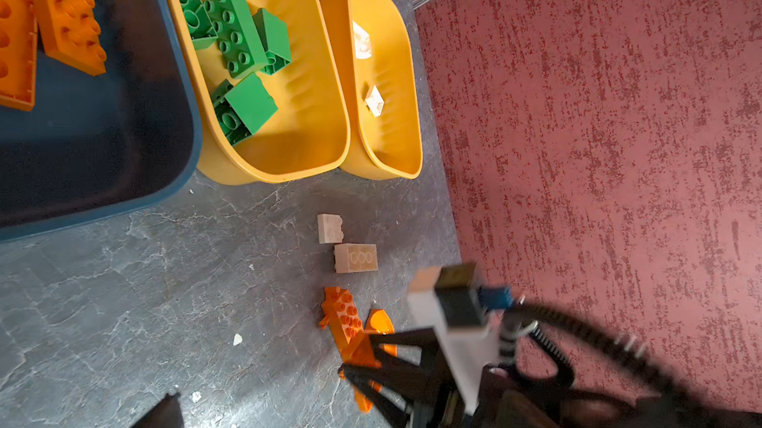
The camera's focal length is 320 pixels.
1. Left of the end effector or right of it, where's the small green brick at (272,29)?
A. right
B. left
B. left
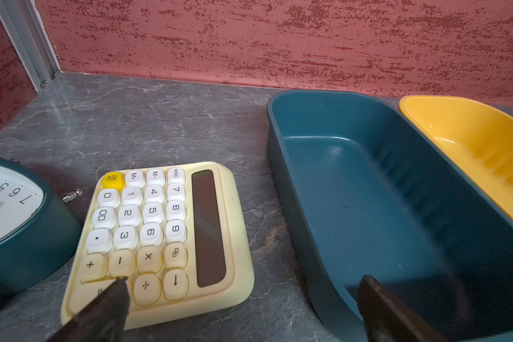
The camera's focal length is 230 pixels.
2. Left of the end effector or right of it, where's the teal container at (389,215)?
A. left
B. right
B. right
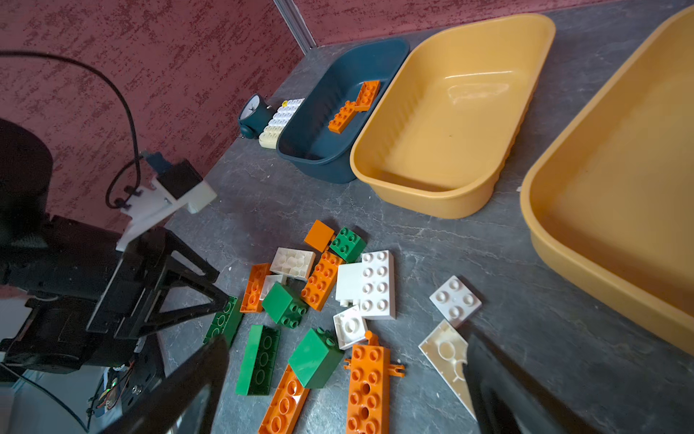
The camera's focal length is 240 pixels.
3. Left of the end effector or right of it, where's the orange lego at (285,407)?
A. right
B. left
B. left
